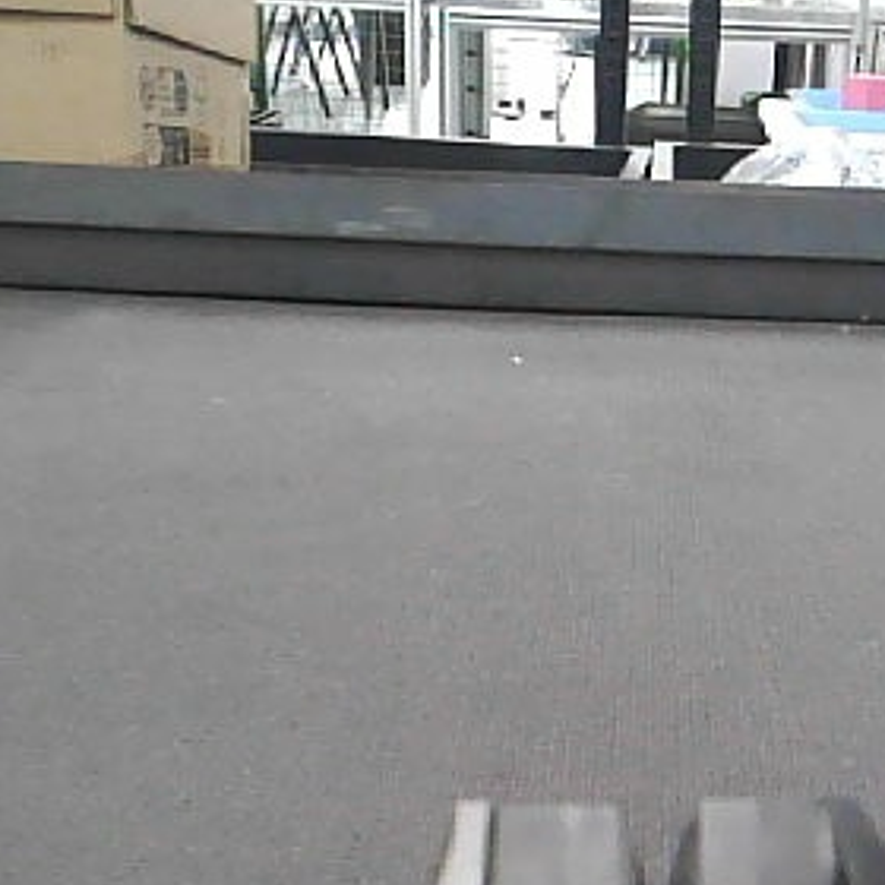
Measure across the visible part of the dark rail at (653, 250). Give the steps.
True size: about 7.7 cm
Endpoints: (652, 315), (656, 185)
Size in pixels = sqrt((656 - 652)^2 + (315 - 185)^2) = 130 px
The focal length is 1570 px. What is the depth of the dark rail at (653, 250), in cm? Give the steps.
Depth = focal length * true size / size in pixels = 1570 * 7.7 / 130 = 93.0 cm
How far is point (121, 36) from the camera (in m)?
0.926
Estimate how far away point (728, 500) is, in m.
0.666
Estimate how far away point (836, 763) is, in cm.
46.3
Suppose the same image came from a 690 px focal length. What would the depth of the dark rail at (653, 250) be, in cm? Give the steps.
Depth = focal length * true size / size in pixels = 690 * 7.7 / 130 = 40.9 cm
